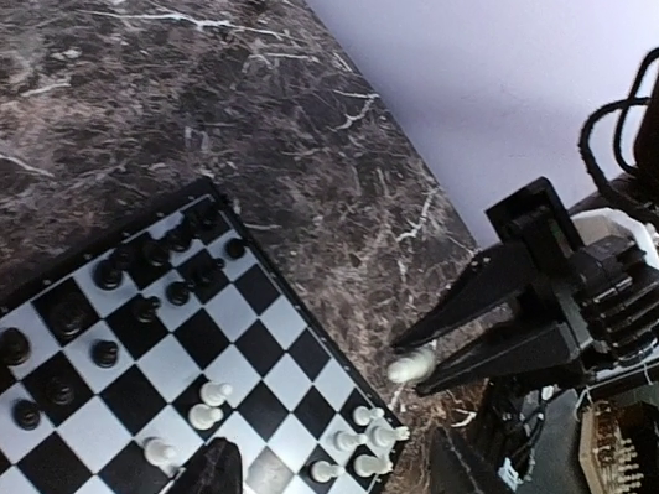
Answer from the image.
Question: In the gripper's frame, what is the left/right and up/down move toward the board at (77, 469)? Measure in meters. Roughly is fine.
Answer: left by 0.13 meters, down by 0.10 meters

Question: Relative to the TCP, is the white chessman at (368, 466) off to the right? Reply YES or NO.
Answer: YES

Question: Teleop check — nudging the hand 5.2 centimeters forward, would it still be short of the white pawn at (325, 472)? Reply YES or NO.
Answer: YES

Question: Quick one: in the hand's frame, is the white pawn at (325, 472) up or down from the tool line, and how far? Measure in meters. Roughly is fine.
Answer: down by 0.18 meters

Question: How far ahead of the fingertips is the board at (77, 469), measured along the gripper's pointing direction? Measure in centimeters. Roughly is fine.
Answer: 4 centimeters

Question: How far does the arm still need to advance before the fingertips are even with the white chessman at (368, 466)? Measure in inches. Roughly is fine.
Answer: 5 inches

